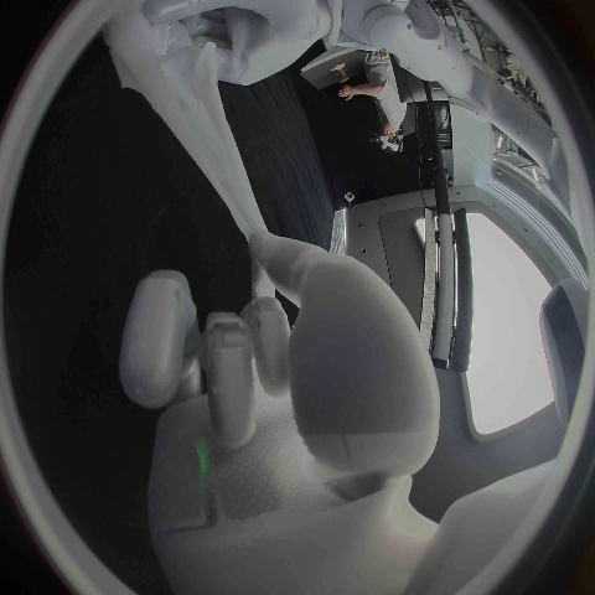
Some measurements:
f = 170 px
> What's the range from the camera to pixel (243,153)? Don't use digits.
Seventy-five centimetres
